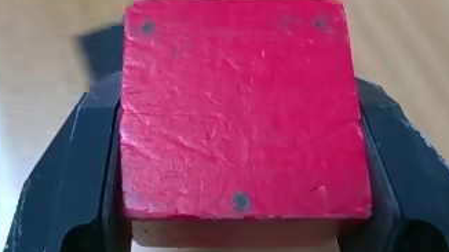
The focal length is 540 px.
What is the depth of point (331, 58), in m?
0.09
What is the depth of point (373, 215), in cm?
8.4
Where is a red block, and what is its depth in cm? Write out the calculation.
Pixel: (248, 113)
Edges: (120, 122), (361, 122)
Apparent span = 361 − 120 = 241 px
Real span ≈ 4.0 cm
Depth = focal length × real span ÷ apparent span = 540 × 4.0 ÷ 241 = 9.0 cm
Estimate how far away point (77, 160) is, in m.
0.09
